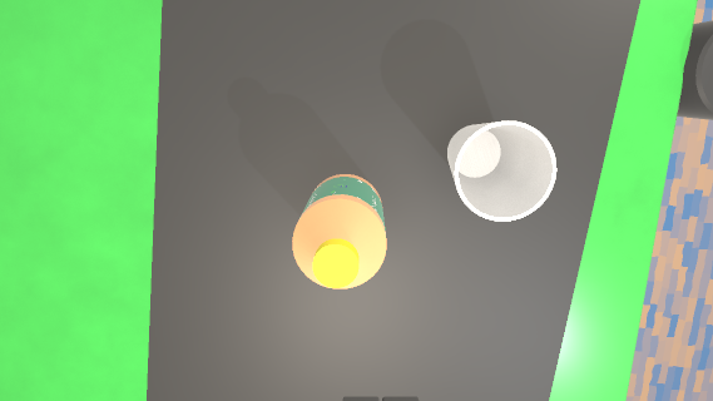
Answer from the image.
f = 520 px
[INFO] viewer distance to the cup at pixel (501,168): 457 millimetres.
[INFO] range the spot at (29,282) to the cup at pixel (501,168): 458 millimetres.
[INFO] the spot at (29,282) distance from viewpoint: 509 millimetres.
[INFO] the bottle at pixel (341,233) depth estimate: 354 millimetres.
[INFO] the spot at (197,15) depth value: 452 millimetres.
